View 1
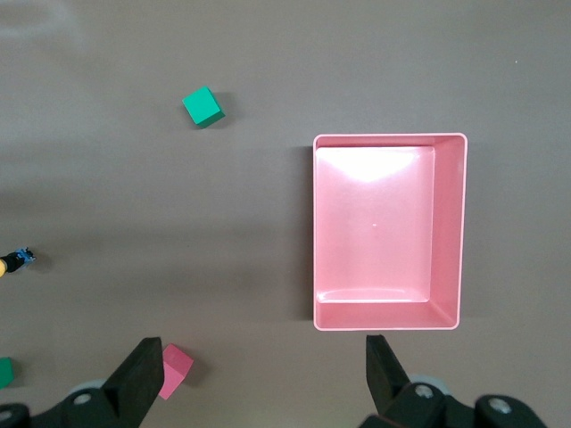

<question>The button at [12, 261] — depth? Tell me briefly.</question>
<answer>About 24.3 inches from the camera.</answer>
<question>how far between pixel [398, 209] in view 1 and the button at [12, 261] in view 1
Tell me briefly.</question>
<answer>Just about 28.0 inches.</answer>
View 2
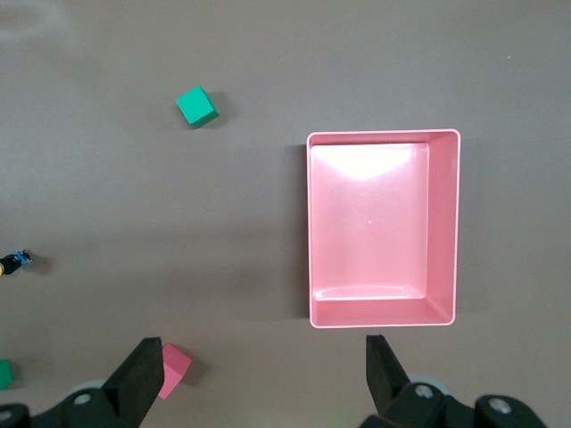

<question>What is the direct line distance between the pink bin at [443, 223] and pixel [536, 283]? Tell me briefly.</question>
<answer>approx 9.9 inches</answer>
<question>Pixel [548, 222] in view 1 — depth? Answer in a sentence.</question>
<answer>The camera is 25.3 inches from pixel [548, 222] in view 1.</answer>
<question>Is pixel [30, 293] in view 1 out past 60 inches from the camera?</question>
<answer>nope</answer>
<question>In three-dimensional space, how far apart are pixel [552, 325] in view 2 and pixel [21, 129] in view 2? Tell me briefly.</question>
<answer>Approximately 42.9 inches.</answer>
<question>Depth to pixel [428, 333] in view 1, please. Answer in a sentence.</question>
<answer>It's about 26.6 inches away.</answer>
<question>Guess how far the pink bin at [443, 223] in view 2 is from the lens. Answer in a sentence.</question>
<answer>I'd say 23.3 inches.</answer>
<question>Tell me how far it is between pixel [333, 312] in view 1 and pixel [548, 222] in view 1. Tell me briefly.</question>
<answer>Looks like 17.3 inches.</answer>
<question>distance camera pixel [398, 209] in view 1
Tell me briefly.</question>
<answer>Approximately 25.5 inches.</answer>
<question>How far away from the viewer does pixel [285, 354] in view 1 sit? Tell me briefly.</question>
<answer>Estimated at 27.0 inches.</answer>
